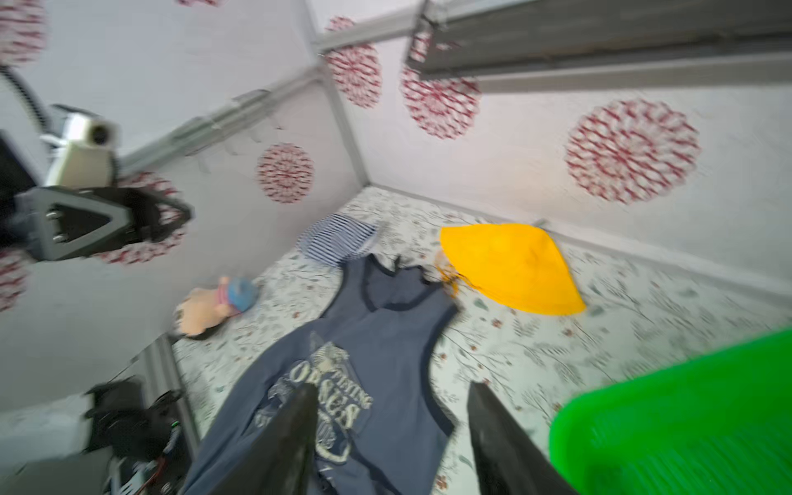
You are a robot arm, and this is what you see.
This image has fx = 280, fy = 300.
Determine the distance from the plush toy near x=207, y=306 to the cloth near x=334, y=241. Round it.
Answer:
0.32 meters
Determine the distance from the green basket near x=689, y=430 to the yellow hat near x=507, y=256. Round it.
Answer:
0.31 meters
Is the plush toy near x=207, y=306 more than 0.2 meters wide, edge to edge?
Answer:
No
